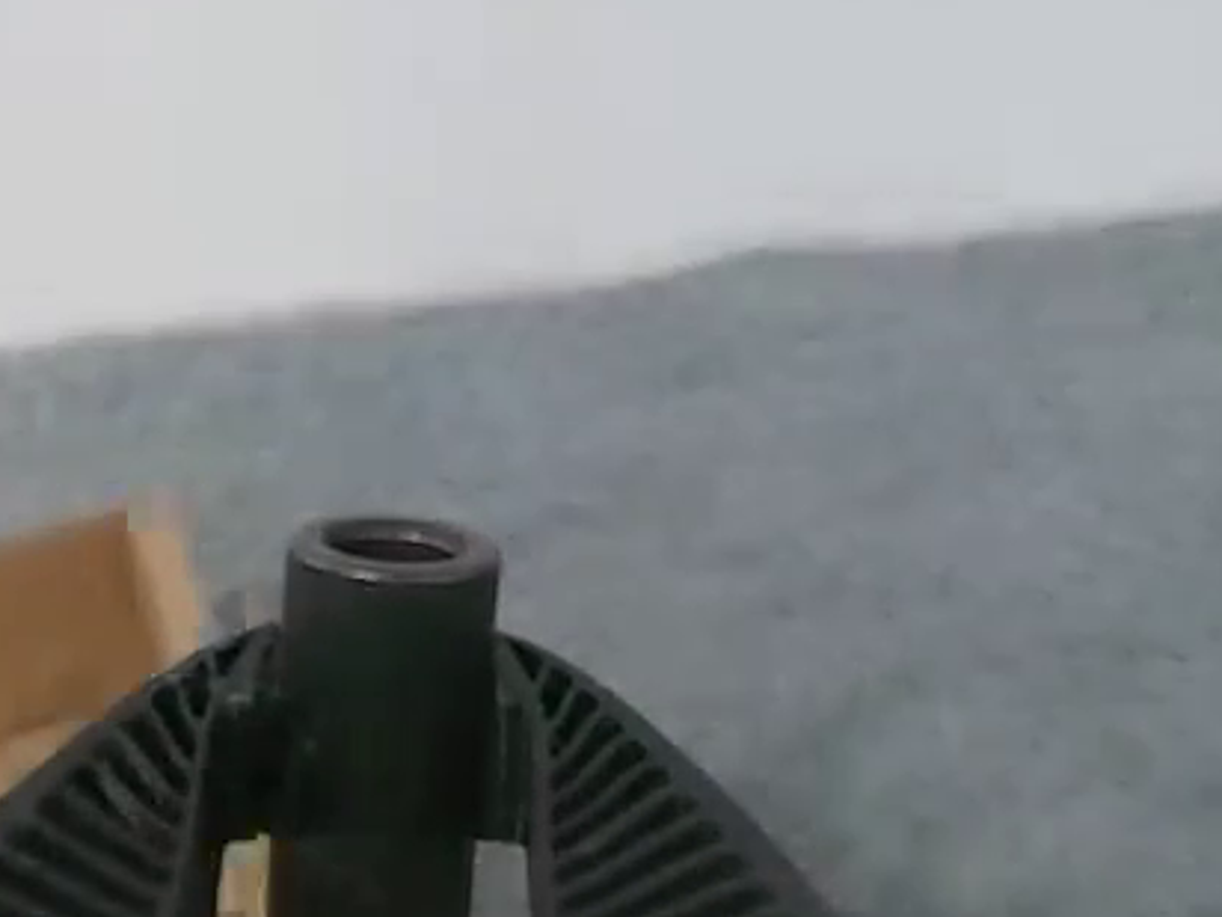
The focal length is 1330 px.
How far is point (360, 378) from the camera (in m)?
0.310
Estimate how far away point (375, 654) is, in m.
0.110
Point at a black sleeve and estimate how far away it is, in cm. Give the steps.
Position in the image: (381, 728)
Edge pixels: (275, 742), (497, 744)
Span in pixels = √((497 - 275)² + (744 - 742)²) = 222 px
Real span ≈ 1.9 cm
Distance from the camera = focal length × real span / span in pixels = 1330 × 1.9 / 222 = 11.4 cm
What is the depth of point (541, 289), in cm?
33.7
